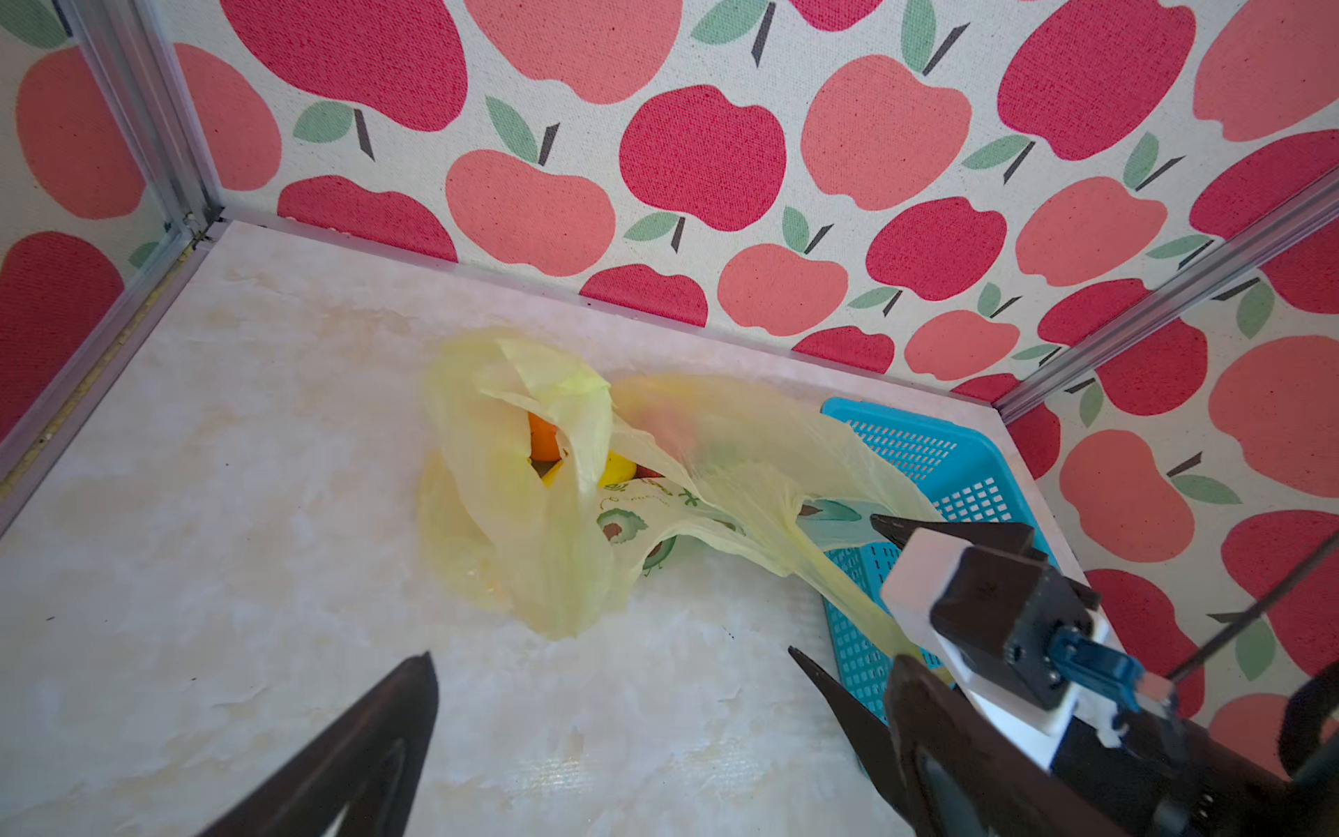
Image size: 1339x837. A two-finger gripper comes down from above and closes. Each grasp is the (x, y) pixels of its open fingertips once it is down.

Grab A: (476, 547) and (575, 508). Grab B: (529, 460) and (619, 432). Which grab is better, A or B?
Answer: B

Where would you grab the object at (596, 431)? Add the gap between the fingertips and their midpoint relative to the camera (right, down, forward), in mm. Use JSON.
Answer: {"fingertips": [[536, 462], [618, 408]], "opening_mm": 77, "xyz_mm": [-56, 16, 332]}

